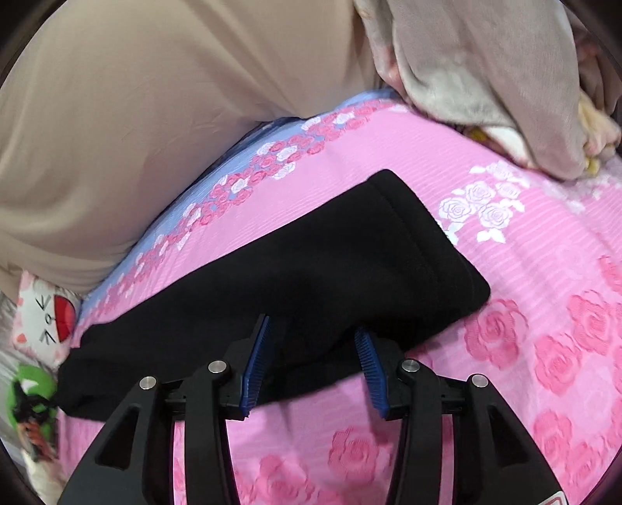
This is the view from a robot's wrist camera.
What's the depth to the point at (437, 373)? Close to 10 centimetres.
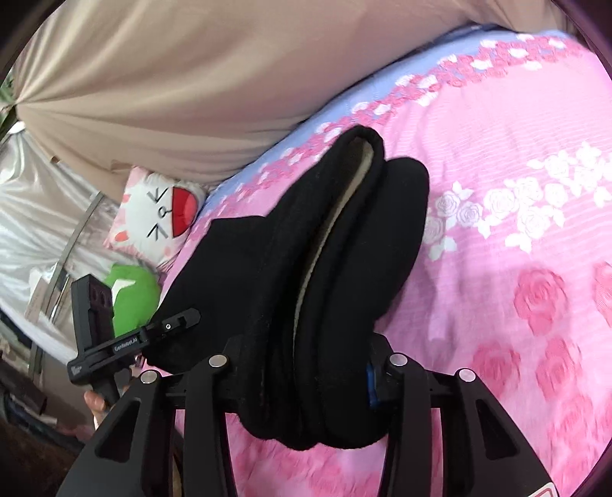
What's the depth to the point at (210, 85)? Close to 36 centimetres.
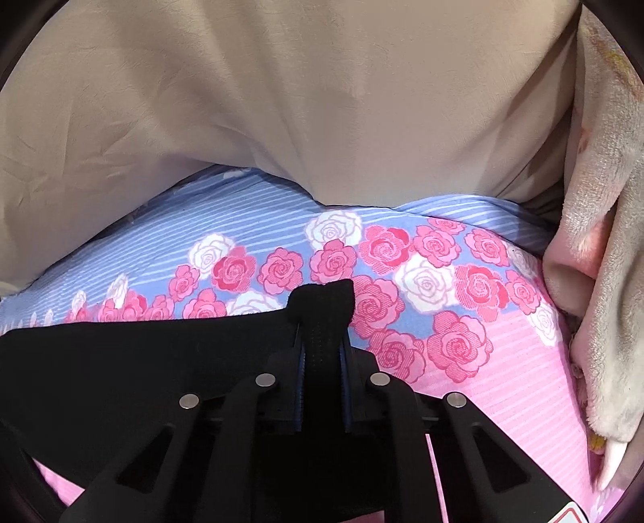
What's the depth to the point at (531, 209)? Close to 17 centimetres.
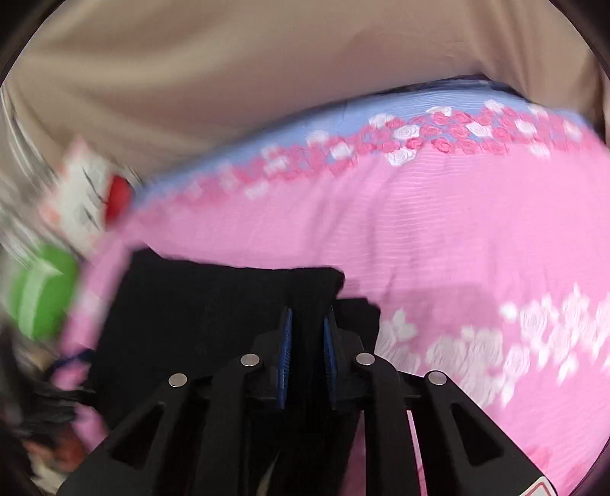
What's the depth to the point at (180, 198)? Close to 44 centimetres.
